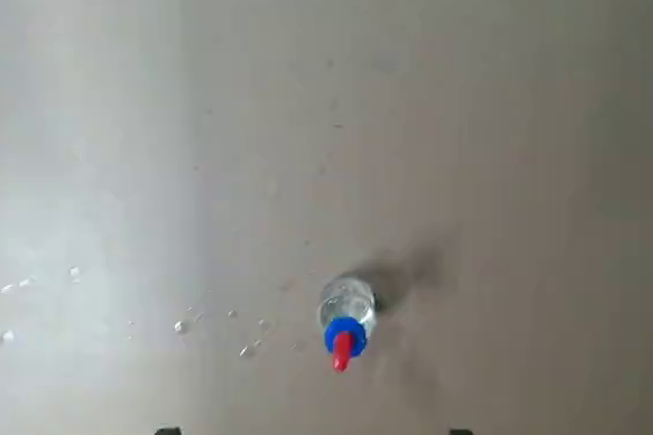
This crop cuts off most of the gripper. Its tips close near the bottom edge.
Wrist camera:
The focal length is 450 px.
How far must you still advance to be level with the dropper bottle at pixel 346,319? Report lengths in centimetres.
It's 21.5 cm.
